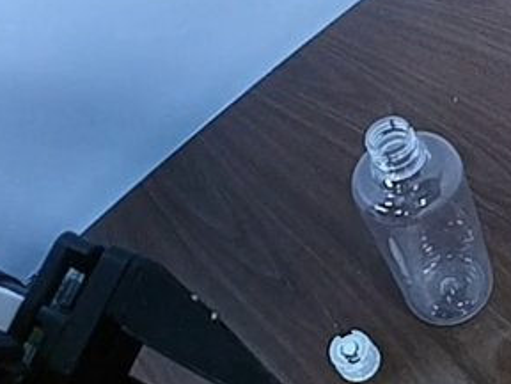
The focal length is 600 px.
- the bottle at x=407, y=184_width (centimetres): 7
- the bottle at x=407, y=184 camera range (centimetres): 33
